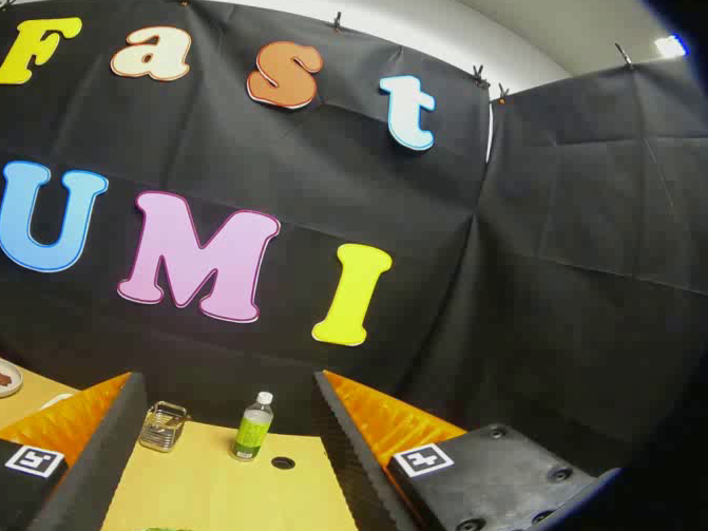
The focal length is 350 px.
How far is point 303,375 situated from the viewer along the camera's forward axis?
850 millimetres

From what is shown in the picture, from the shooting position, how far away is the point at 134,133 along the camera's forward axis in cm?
65.7

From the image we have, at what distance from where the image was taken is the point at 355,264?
856 mm

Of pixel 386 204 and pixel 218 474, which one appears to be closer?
pixel 218 474

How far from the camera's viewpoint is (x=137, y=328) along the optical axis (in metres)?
0.71

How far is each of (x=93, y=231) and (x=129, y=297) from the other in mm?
208

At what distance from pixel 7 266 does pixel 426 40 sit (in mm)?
1569

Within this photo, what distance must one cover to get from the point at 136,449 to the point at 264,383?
1.223ft

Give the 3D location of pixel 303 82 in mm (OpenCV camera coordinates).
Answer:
(-98, -541, 782)

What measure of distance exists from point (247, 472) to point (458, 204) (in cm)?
91.6

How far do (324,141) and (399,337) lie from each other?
60.8cm

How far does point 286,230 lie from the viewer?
2.612ft

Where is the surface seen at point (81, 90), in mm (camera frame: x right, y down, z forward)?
(-679, -542, 588)

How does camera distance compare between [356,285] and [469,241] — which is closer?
[356,285]

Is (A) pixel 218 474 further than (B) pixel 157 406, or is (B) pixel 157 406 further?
(B) pixel 157 406

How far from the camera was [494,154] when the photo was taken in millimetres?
992

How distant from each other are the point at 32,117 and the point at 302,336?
101.6 centimetres

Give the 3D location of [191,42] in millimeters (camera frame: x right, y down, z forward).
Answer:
(-383, -696, 675)

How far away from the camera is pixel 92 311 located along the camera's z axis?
666 millimetres

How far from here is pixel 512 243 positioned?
0.90 meters

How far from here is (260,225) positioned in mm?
775
